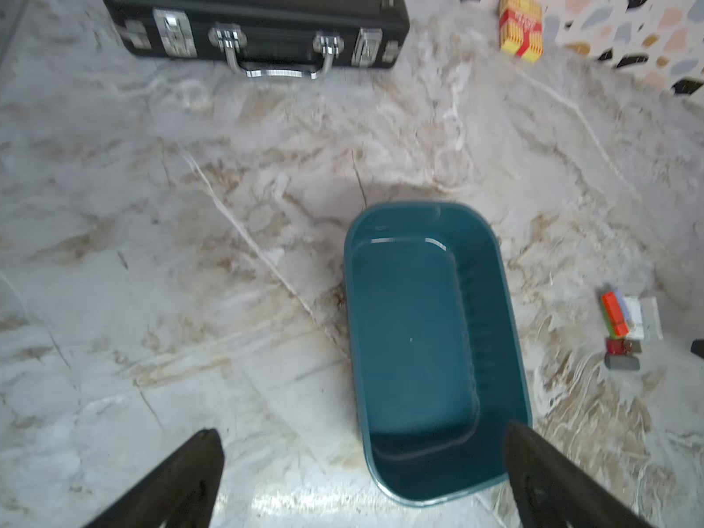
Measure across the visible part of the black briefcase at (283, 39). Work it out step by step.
True size ≈ 28.2 cm
Edge pixels: (122, 39), (404, 39)
Size in pixels = 404 − 122 = 282 px
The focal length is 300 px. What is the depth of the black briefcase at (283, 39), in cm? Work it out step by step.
Distance = focal length × true size / size in pixels = 300 × 28.2 / 282 = 30.0 cm
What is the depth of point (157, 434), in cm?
24.7
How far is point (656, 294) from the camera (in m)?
0.45
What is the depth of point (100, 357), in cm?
24.6
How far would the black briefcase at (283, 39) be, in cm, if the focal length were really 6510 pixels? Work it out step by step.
Distance = focal length × true size / size in pixels = 6510 × 28.2 / 282 = 651.0 cm
